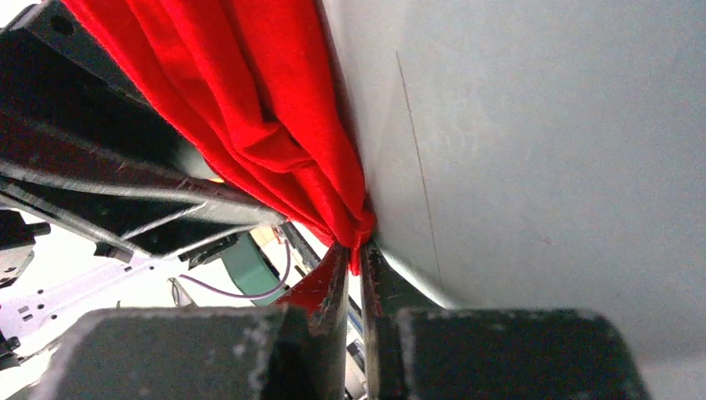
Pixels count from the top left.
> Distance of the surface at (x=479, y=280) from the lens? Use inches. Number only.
3
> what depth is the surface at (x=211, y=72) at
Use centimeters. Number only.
8
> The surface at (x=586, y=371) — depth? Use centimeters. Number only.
3
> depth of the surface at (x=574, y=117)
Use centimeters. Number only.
4
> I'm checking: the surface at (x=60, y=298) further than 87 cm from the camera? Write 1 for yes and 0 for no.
0
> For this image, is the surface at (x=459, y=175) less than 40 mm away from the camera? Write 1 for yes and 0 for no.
0
